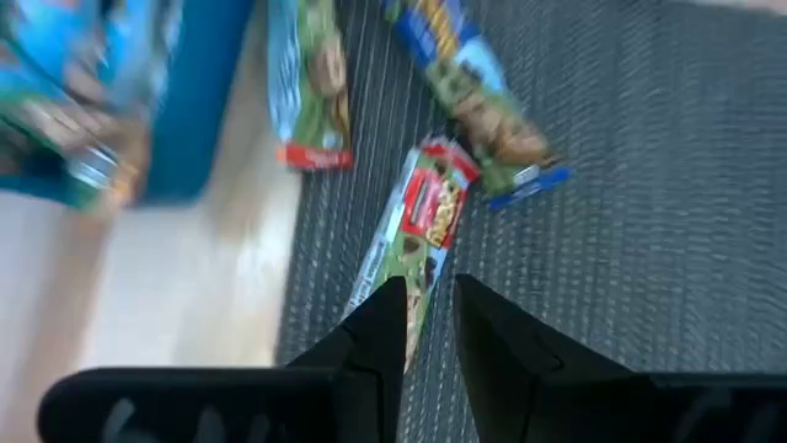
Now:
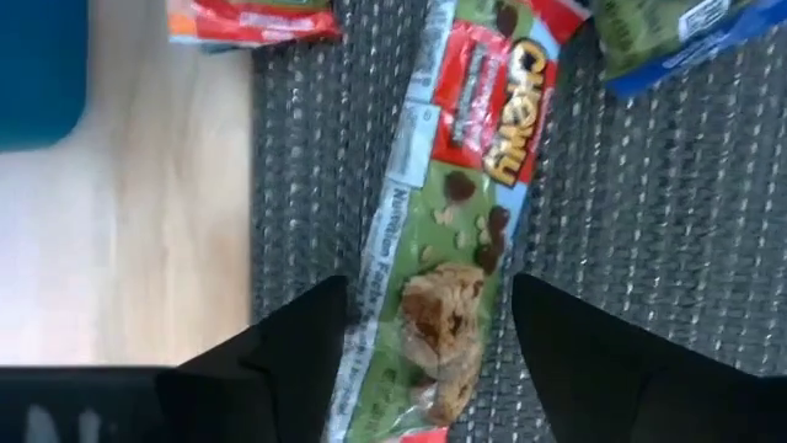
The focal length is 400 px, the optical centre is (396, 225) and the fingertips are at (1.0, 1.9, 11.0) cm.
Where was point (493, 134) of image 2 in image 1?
[431, 221]
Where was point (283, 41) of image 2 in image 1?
[323, 168]
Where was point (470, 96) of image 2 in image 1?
[420, 201]
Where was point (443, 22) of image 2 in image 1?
[411, 165]
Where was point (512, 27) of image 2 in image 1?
[442, 173]
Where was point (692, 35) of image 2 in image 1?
[523, 182]
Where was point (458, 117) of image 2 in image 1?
[413, 210]
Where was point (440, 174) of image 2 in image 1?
[402, 237]
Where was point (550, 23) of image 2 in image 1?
[462, 173]
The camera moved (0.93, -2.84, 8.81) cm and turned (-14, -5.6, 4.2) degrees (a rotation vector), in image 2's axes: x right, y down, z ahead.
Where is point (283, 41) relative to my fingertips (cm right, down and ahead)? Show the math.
Same point in image 1: (323, 168)
Lens distortion: small
Corrected for the turn = (323, 168) rotated by (14, 5.6, -4.2) degrees = (352, 69)
Shift in x = 352 − 283 = 69 px
Pixels from centre = 352 − 396 = -44 px
Depth = (focal length × move right − pixels from centre × move ahead) ÷ shift = (400 × 0.93 − (-44) × 8.81) ÷ 69 = (372 − (-387.64)) ÷ 69 = 759.64 ÷ 69 = 11.0 cm
Right of the camera = (x − centre x) × depth ÷ focal length = (283 − 396) × 11.0 ÷ 400 = -3.1 cm
Down from the camera = (y − centre y) × depth ÷ focal length = (41 − 225) × 11.0 ÷ 400 = -5.1 cm
From the fingertips = (right, down, depth) − fingertips = (-3.1, -5.1, 11.0) − (1.0, 1.9, 11.0) = (-4.1, -7.0, 0.0) cm
Would closing now pinch that exact spot? no
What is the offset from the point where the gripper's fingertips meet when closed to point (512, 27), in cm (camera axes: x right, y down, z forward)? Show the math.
Same point in image 1: (442, 173)
Lens distortion: small
Corrected for the turn = (442, 173) rotated by (14, 5.6, -4.2) degrees = (479, 61)
Shift in y = 61 − 27 = 34 px
Pixels from centre = 61 − 225 = -164 px
Depth = (focal length × move down − pixels from centre × move ahead) ÷ shift = (400 × (-2.84) − (-164) × 8.81) ÷ 34 = (-1136 − (-1444.84)) ÷ 34 = 308.84 ÷ 34 = 9.1 cm
Right of the camera = (x − centre x) × depth ÷ focal length = (512 − 396) × 9.1 ÷ 400 = 2.6 cm
Down from the camera = (y − centre y) × depth ÷ focal length = (27 − 225) × 9.1 ÷ 400 = -4.5 cm
From the fingertips = (right, down, depth) − fingertips = (2.6, -4.5, 9.1) − (1.0, 1.9, 11.0) = (1.6, -6.4, -1.9) cm
Would closing now pinch that exact spot? no
